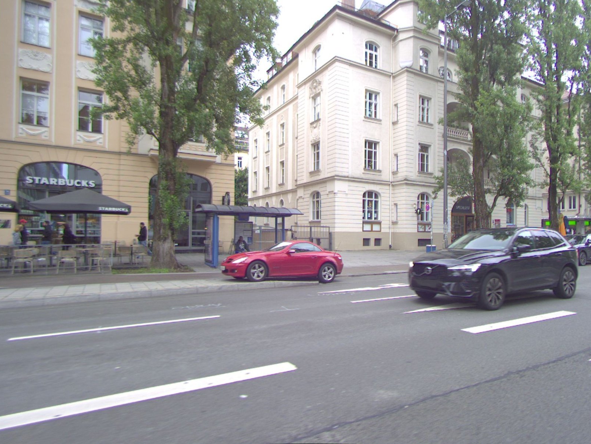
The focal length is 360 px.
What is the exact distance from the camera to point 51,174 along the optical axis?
19503mm

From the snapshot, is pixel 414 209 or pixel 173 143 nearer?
pixel 173 143

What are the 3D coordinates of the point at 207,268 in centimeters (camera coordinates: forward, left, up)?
(1395, 331, -170)

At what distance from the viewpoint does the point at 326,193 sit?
2827cm

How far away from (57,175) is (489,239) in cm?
2047

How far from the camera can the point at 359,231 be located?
28.5 m

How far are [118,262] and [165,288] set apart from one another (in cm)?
702

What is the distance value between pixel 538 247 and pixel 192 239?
22.9 m

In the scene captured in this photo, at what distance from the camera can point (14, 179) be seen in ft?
61.9

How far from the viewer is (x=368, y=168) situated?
28.9m

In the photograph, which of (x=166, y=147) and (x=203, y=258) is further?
(x=203, y=258)

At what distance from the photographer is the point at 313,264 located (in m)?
11.6

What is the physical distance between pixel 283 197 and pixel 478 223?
64.0 feet

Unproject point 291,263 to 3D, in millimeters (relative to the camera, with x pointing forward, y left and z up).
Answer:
(11271, 93, -1242)

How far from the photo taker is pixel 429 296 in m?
8.09

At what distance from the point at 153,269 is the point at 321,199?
17174 mm

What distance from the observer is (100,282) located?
9873mm

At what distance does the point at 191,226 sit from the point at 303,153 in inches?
511

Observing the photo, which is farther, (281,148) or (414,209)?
(281,148)

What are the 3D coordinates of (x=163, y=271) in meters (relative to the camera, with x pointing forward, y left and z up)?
(12.84, 4.54, -1.63)

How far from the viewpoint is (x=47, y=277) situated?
10.6 meters

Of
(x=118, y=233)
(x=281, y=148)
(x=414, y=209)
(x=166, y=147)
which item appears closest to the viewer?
(x=166, y=147)

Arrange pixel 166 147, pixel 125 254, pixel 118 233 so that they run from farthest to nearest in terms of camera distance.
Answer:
1. pixel 118 233
2. pixel 125 254
3. pixel 166 147
